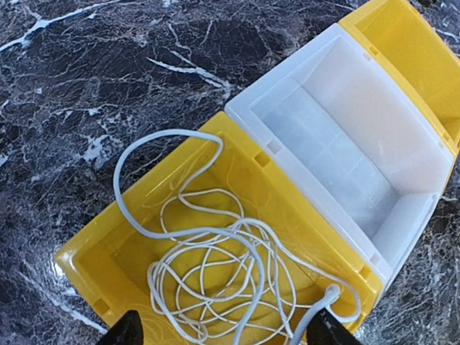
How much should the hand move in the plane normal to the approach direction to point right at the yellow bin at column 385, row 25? 17.4 cm to the right, then 12.3 cm up.
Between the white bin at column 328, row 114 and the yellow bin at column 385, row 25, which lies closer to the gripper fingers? The white bin.
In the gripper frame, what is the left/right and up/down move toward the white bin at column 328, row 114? 9.7 cm to the right, then 2.7 cm up.
